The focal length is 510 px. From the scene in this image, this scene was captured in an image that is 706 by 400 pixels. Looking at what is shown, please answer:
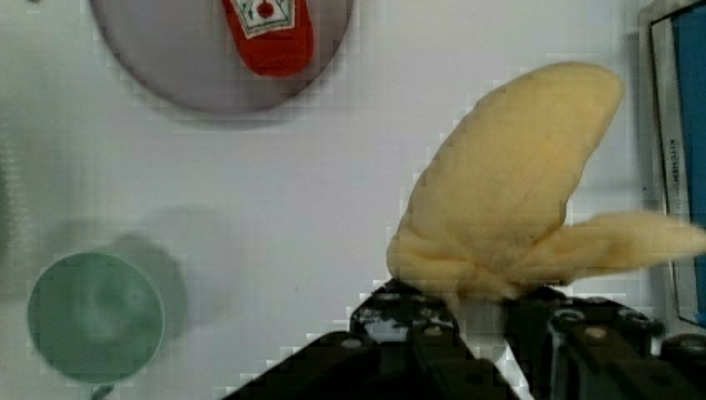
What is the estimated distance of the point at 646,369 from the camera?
0.091 m

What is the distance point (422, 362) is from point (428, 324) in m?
0.022

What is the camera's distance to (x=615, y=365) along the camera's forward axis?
98 mm

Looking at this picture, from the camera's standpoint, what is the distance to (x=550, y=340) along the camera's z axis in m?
0.131

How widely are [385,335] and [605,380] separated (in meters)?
0.045

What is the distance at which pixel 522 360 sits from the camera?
0.495 feet

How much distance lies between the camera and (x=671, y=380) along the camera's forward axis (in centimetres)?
8.7

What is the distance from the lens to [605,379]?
4.00 inches

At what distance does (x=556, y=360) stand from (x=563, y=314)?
11 millimetres

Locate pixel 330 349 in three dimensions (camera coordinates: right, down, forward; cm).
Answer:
(-0.6, 3.1, 10.4)

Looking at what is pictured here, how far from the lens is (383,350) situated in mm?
111

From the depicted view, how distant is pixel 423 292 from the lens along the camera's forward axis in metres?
0.140

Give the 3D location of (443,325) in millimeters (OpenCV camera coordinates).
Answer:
(19, 30, 118)

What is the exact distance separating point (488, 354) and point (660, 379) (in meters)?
0.077

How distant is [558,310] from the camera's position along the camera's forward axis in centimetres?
12.9

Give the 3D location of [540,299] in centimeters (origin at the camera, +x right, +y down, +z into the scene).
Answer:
(4.9, 2.9, 14.2)
